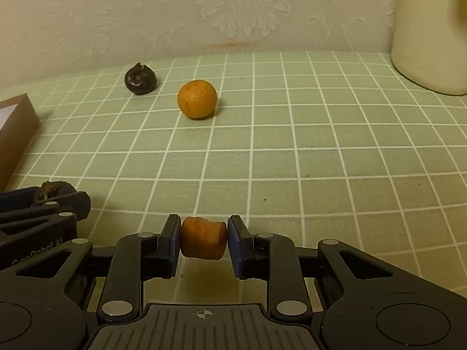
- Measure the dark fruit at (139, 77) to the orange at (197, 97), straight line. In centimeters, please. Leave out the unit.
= 11.1
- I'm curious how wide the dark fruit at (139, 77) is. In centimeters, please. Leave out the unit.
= 3.8
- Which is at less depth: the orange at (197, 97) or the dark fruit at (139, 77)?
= orange
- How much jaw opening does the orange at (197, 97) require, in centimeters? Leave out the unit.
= 3.8
